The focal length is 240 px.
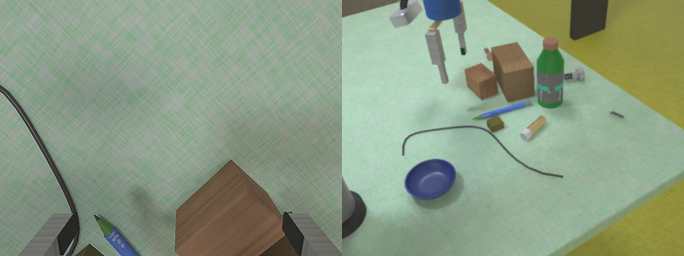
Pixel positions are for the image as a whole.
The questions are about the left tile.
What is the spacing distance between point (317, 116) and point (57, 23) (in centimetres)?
20.9

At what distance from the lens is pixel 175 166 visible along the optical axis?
20.1 centimetres

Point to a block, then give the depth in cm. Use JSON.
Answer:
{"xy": [228, 217], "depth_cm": 15.4}

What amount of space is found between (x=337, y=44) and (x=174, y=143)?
14.3 centimetres

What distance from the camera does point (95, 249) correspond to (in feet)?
0.743

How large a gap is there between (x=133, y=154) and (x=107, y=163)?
0.024m

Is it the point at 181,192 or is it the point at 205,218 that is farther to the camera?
the point at 181,192

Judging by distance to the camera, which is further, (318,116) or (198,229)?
(318,116)

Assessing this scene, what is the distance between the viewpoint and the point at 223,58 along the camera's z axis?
0.175 meters

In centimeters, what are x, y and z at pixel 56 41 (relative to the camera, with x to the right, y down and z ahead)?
(-8.4, -6.3, 17.7)

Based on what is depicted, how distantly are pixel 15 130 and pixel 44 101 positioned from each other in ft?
0.116

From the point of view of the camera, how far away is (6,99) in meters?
0.191

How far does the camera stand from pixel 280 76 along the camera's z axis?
177mm

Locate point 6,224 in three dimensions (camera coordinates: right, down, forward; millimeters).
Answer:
(-150, 88, 223)

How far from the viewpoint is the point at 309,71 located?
0.175 metres

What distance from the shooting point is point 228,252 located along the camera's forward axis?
6.37 inches

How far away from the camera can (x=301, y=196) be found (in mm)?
204
